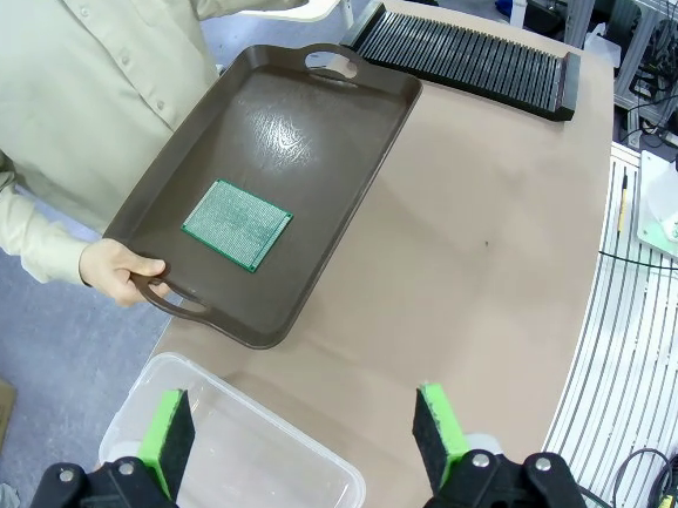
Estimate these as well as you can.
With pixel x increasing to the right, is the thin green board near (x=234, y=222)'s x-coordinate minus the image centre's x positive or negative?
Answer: negative
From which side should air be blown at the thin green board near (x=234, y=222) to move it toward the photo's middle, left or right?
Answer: left
